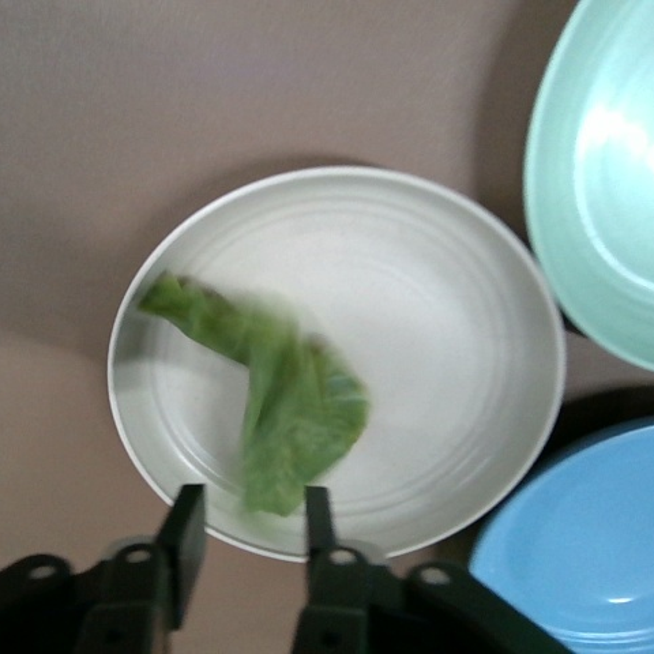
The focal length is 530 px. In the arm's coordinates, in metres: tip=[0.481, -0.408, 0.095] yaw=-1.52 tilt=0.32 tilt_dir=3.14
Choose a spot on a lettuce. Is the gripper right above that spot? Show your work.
Lettuce: pixel (279, 409)
Going straight down, the gripper lands at: (264, 410)
Gap right in the image ~ 0.007 m
Gap up in the image ~ 0.002 m
Image right, in the arm's axes = (cos(yaw), sin(yaw)) = (cos(-1.52), sin(-1.52)) = (0.051, -0.999)
Image up, in the arm's axes = (-sin(yaw), cos(yaw)) = (0.999, 0.051)
Move = gap right * image right + gap up * image up = 0.007 * (0.051, -0.999) + 0.002 * (0.999, 0.051) = (0.002, -0.007) m
Target = tip + move = (0.481, -0.408) + (0.002, -0.007) = (0.483, -0.415) m
Length of the move = sqrt(0.002**2 + (-0.007)**2) = 0.007 m
Lined up (within 0.02 m)? 0.007 < 0.02, so yes
